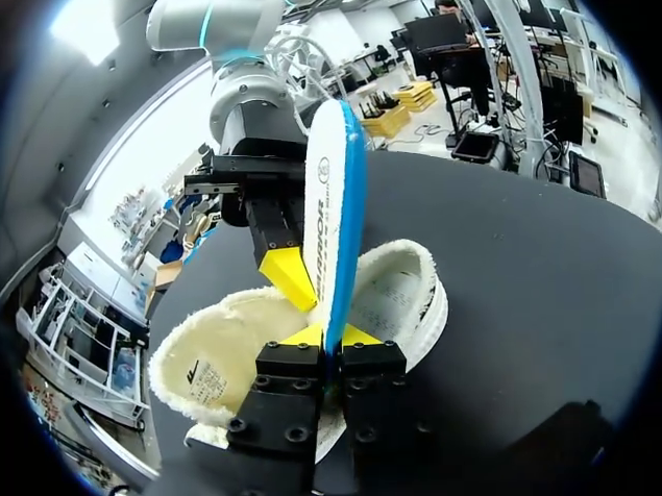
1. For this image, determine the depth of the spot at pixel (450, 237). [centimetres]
18.3 cm
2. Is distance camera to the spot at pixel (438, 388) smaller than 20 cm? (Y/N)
Y
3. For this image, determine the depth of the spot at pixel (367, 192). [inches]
11.4 in
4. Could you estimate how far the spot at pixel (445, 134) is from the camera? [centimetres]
156.0 cm
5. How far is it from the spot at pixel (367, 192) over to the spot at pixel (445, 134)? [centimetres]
183.5 cm
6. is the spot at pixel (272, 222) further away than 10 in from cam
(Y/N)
N
